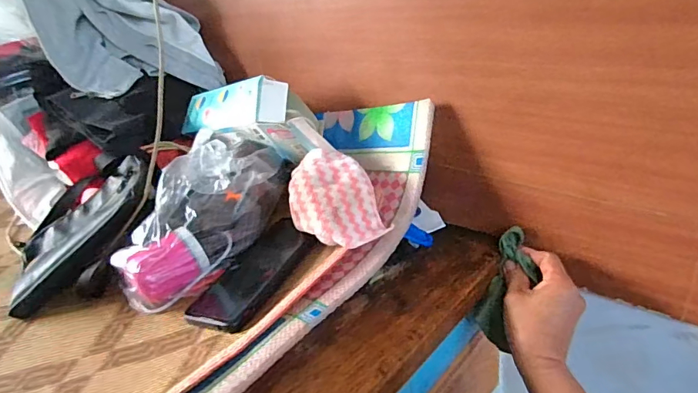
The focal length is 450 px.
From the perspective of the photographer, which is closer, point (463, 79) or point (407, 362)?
point (407, 362)

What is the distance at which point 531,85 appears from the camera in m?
0.429

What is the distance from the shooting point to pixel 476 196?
1.717 ft

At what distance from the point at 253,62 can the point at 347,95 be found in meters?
0.204

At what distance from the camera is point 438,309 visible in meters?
0.424

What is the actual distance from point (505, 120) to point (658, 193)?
147mm

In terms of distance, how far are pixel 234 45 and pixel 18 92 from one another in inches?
14.15

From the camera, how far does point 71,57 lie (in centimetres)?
69.0

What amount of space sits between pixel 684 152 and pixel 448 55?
22.9 cm

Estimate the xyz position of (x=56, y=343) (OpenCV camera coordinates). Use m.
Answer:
(-0.297, 0.148, 0.465)

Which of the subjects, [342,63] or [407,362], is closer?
[407,362]

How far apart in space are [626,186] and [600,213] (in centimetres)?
3.7

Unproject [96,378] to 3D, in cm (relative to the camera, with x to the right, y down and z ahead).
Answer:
(-22.4, 16.1, 40.8)

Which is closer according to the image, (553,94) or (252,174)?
(553,94)

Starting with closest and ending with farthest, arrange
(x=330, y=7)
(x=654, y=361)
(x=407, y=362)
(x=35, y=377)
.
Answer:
(x=407, y=362) < (x=35, y=377) < (x=654, y=361) < (x=330, y=7)

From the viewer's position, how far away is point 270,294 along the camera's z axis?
44.9cm

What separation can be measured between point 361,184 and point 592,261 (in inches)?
9.77

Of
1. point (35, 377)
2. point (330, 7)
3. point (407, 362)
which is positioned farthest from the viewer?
point (330, 7)

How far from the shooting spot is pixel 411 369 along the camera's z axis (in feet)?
1.301

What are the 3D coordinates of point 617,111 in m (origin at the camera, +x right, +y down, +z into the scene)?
(0.233, -0.075, 0.390)

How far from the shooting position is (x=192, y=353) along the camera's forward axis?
412 millimetres

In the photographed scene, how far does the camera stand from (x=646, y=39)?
14.03 inches

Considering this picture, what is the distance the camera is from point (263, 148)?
0.598 meters
